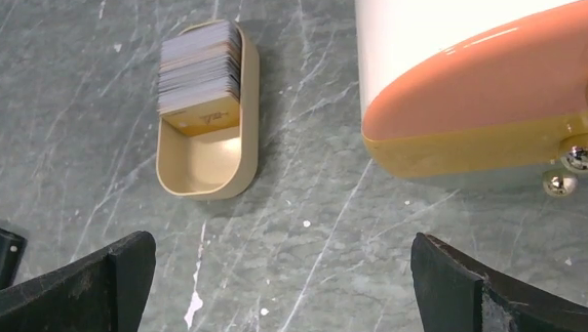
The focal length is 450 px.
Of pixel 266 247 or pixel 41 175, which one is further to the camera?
pixel 41 175

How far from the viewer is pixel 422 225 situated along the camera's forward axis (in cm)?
39.1

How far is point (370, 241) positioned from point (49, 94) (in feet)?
1.637

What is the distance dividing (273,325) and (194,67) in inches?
10.60

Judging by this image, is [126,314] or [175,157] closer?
[126,314]

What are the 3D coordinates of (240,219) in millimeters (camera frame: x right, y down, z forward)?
(-56, 57, 463)

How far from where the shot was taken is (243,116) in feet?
1.446

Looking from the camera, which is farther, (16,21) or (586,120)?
(16,21)

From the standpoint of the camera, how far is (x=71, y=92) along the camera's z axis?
2.012 feet

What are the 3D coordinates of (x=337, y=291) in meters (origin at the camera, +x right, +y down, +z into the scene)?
(0.040, 0.116, 0.405)

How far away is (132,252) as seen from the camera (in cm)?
13.4

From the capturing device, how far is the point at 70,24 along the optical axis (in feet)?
2.129

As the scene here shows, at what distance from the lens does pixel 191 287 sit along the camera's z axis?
0.466 m

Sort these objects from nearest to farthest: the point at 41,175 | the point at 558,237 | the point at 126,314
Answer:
1. the point at 126,314
2. the point at 558,237
3. the point at 41,175

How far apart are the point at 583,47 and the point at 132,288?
6.90 inches

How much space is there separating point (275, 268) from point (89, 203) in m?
0.268

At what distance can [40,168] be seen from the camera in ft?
1.972

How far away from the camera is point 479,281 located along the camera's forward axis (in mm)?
95

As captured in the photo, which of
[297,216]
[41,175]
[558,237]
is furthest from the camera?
[41,175]

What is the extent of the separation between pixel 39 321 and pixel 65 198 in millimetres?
542

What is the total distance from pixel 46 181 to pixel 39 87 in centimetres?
14.8

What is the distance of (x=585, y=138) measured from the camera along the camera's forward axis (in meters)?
0.230

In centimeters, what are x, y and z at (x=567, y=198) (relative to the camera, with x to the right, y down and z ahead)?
(22.1, 2.6, 35.3)
